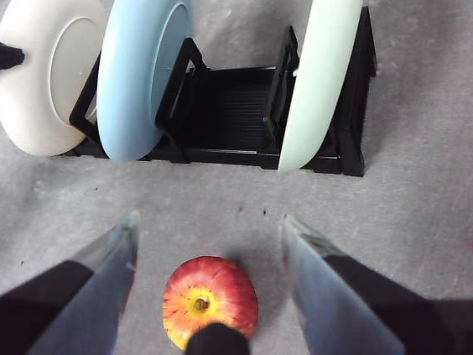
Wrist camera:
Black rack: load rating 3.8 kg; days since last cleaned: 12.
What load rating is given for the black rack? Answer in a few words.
3.8 kg
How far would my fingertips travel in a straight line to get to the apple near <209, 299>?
0.160 m
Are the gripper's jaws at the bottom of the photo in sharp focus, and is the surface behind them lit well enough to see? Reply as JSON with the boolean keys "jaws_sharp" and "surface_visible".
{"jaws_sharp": false, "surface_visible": true}
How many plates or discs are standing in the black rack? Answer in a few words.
Three of them
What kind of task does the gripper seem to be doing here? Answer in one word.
Grasping
